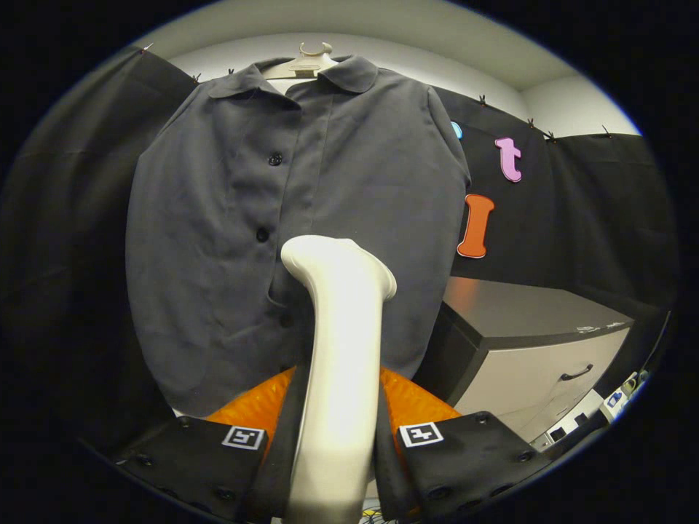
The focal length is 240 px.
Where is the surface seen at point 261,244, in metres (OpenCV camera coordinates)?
(-0.096, -0.022, 0.250)

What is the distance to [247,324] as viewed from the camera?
23.9cm

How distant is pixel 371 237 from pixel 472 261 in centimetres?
89.9

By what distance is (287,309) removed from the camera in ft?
0.80

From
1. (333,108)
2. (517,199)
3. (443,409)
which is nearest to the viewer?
(443,409)

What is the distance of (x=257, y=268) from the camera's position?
24.6 centimetres

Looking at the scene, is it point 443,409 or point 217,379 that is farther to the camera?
point 217,379

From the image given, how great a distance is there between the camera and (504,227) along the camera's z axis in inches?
37.59

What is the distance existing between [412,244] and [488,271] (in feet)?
3.08

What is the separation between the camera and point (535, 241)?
95.4 centimetres

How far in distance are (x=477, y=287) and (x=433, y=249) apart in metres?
0.23

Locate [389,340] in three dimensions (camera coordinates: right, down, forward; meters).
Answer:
(0.045, 0.099, 0.246)

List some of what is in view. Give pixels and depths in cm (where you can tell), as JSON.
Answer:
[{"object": "garment steamer", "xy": [342, 349], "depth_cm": 10.6}, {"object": "dark grey buttoned shirt", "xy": [298, 219], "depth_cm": 25.0}, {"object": "pale hanger", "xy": [308, 64]}, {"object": "low cabinet", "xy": [532, 342], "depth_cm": 19.5}]

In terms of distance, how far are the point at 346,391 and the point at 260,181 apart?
249mm

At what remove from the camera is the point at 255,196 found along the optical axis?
244 millimetres

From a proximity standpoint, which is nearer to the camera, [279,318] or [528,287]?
[279,318]

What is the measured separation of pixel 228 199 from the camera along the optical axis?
0.798 feet

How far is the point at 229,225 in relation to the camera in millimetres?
244
